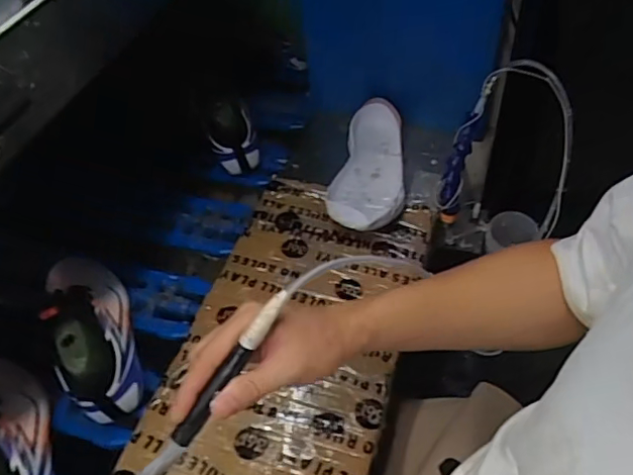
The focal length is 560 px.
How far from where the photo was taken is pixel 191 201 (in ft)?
2.82

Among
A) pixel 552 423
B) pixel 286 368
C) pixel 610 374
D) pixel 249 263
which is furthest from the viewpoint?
pixel 249 263

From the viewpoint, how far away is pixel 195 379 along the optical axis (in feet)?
1.31

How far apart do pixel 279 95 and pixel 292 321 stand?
66.1cm

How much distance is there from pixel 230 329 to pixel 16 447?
1.011 ft

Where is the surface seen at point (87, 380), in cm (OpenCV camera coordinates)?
(-22.9, 14.3, 57.9)

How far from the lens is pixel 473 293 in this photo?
448 millimetres

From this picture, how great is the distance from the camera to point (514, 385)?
0.72 m

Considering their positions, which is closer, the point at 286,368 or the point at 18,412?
the point at 286,368

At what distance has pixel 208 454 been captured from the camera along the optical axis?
566 millimetres

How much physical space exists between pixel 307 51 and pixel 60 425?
68.4 cm

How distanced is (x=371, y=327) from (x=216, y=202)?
463 mm

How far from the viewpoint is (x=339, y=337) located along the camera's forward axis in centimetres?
42.0

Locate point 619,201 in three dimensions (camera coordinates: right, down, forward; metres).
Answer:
(0.198, -0.023, 0.356)

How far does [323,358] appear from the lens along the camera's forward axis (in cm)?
41.4

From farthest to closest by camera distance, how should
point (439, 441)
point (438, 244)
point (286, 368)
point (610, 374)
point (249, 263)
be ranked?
point (438, 244), point (249, 263), point (439, 441), point (286, 368), point (610, 374)

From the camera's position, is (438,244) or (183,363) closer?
(183,363)

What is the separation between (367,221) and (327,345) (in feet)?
1.01

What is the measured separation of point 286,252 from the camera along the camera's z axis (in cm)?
72.6

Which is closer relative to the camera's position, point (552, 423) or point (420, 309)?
point (552, 423)

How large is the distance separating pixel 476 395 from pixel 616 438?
368 mm

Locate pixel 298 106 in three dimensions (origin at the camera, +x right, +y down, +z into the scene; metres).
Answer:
(-0.031, -0.226, 0.975)

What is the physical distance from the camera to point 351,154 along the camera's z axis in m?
0.82
